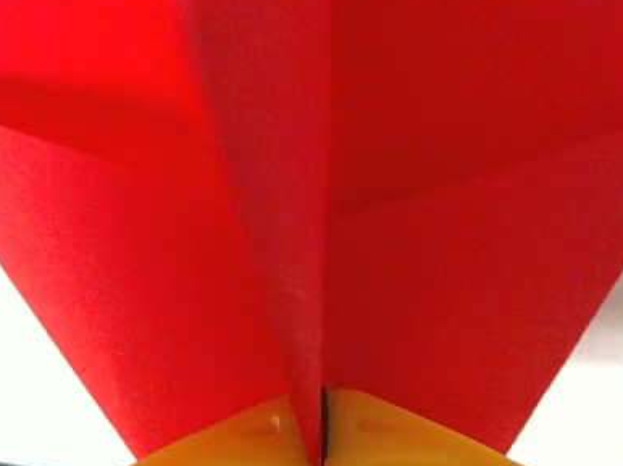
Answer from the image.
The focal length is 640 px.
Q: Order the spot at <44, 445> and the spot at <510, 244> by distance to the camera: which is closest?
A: It looks like the spot at <510, 244> is nearer.
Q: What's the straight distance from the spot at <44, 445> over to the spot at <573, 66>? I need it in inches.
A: Estimated: 4.9 in.
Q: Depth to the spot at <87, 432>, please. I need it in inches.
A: Its depth is about 5.2 in.
